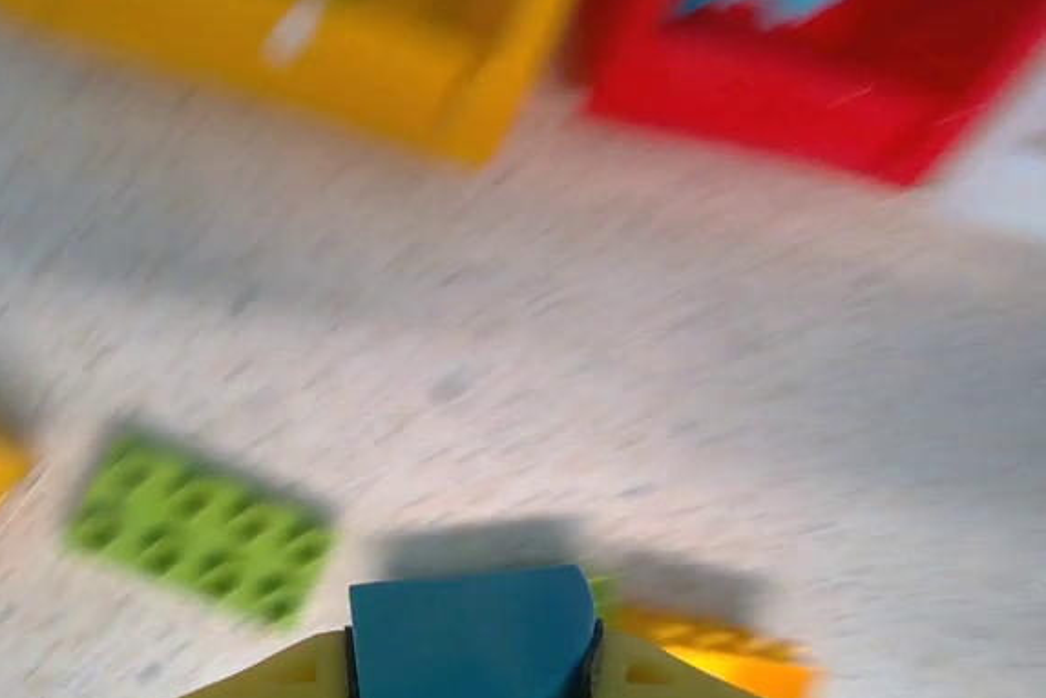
Say the green brick near x=159, y=514 is blown leftward. Does it drift toward the middle or the edge of the image?
=> The edge
Packing a shelf left to right in the order shown in the photo, does the green brick near x=159, y=514 go in before or after the blue lego near x=468, y=660?
=> Before
If you stood in front of the camera looking at it, would the red container near x=869, y=88 be on your right?
=> No
If the red container near x=869, y=88 must leave the photo by the nearest side, which way does it travel, left or right?
=> Right
